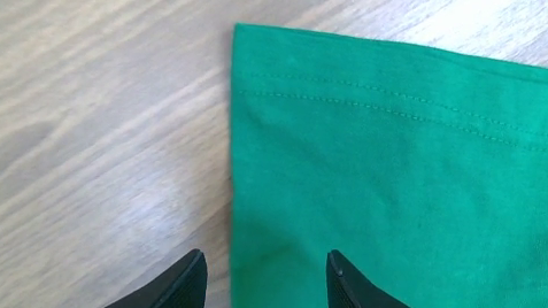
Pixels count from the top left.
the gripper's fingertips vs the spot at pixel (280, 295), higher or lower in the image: higher
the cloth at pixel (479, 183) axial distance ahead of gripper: 1.4 in
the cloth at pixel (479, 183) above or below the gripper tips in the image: above
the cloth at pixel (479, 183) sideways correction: right: 3.3 in
